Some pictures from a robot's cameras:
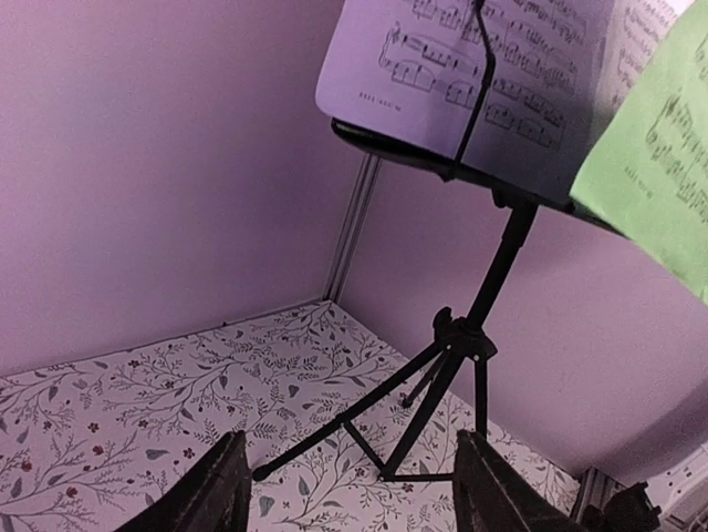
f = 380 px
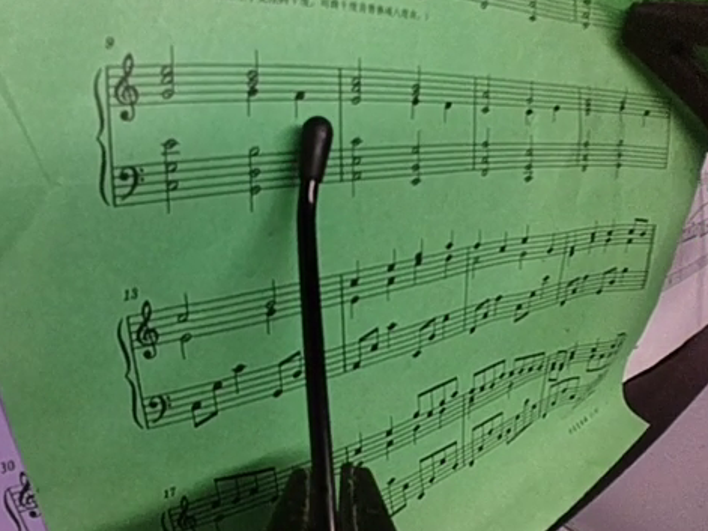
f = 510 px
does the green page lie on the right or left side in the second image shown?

left

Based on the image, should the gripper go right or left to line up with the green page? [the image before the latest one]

right

